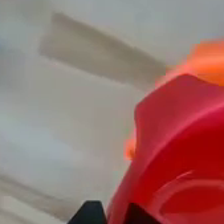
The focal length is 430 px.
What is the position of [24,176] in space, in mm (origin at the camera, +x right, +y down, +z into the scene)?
(-57, 42, 272)

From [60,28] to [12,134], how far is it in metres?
0.078

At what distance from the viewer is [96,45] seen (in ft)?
0.935

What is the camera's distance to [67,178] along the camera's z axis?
268 millimetres

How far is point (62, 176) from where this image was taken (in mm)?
268

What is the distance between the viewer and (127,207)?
0.100 metres

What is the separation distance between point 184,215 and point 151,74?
145 millimetres

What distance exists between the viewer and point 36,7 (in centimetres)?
29.9

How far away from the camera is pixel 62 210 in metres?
0.263

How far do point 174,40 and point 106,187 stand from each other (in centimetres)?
10.1

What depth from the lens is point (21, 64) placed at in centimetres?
29.1

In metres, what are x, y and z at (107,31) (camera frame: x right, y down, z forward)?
(-0.003, -0.052, 0.286)

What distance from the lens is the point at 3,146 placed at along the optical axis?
28.0 cm

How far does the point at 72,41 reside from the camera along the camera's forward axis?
0.946 ft

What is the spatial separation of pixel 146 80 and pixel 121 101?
0.020m

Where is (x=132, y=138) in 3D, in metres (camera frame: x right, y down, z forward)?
(0.011, 0.016, 0.264)

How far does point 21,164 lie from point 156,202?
0.504 feet
